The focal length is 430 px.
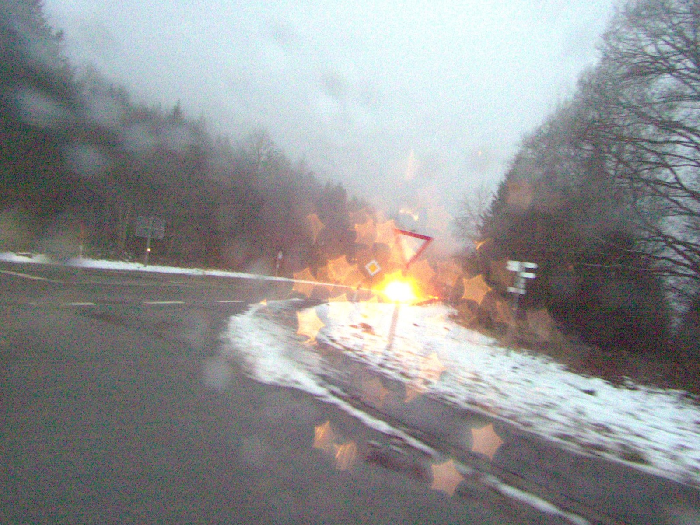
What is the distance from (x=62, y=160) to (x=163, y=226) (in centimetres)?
1343

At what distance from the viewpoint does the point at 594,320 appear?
84.6 ft

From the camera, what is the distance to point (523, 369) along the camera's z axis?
395 inches

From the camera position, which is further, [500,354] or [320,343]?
[500,354]

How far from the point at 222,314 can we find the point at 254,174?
47.4 metres

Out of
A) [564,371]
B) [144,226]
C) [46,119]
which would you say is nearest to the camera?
[564,371]

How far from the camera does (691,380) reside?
9422mm

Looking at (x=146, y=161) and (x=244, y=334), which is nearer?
(x=244, y=334)

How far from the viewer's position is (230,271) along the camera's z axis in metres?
44.4

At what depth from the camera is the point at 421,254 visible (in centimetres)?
822

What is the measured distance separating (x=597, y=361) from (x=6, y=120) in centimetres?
3993

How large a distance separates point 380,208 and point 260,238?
50687 mm

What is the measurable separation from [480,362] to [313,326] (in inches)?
161

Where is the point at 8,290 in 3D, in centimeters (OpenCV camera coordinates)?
(-809, 65, 1044)

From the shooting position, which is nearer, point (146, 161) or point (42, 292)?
point (42, 292)

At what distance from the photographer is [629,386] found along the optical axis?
9.97 metres

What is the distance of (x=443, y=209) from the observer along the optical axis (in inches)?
320

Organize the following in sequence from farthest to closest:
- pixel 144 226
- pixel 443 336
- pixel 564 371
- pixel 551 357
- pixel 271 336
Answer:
pixel 144 226, pixel 443 336, pixel 551 357, pixel 564 371, pixel 271 336

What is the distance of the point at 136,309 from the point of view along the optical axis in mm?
10448

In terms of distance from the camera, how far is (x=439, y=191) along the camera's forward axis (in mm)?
8091

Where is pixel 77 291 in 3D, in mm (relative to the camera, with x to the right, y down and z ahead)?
(-7410, 759, 11932)

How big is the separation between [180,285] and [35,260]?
298 inches

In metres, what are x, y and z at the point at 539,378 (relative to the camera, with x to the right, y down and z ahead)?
(3.93, 2.31, 8.79)
